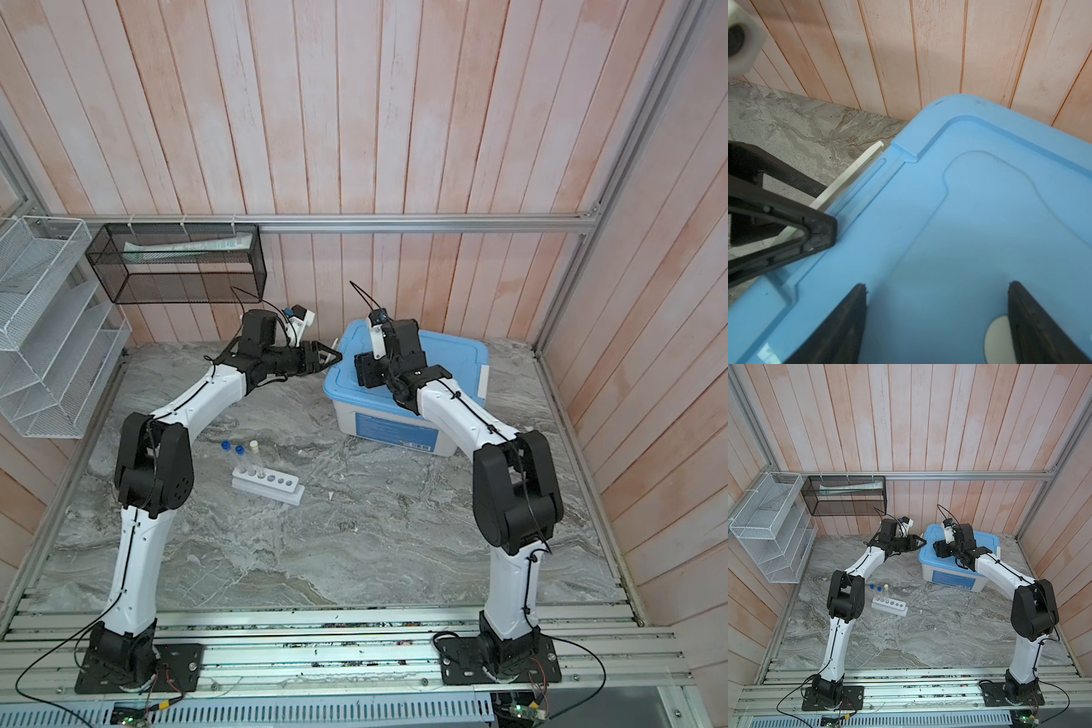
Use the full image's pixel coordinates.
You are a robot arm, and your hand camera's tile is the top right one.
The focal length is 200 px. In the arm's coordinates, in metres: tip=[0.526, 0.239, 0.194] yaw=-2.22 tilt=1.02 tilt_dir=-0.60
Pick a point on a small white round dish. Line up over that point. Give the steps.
Small white round dish: pixel (996, 341)
Spot straight below the gripper: (934, 295)
Gap right in the picture ≈ 0.027 m
Gap up in the picture ≈ -0.017 m
Picture right, in the arm's axes = (cos(yaw), sin(yaw)) = (cos(-2.22), sin(-2.22)) = (-0.605, -0.797)
Picture up, in the arm's axes = (-sin(yaw), cos(yaw)) = (0.797, -0.605)
Move = gap right · picture right + gap up · picture up = 0.027 · (-0.605, -0.797) + (-0.017) · (0.797, -0.605) = (-0.030, -0.011) m
Target = tip + move = (0.526, 0.239) + (-0.030, -0.011) = (0.496, 0.228) m
Length of the move = √((-0.030)² + (-0.011)²) = 0.032 m
Lined up to begin with (within 0.02 m)? 0.032 ≥ 0.02, so no
